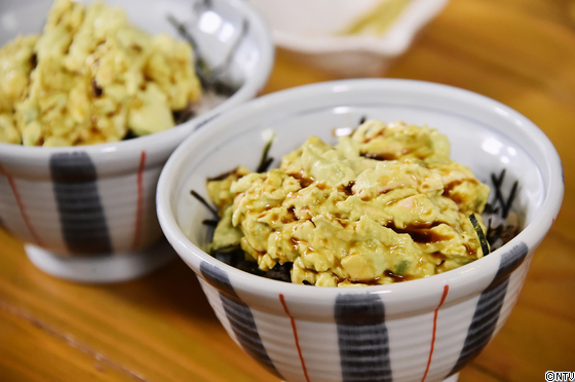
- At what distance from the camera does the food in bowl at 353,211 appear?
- 31.5 centimetres
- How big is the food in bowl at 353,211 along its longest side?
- 9.7 centimetres
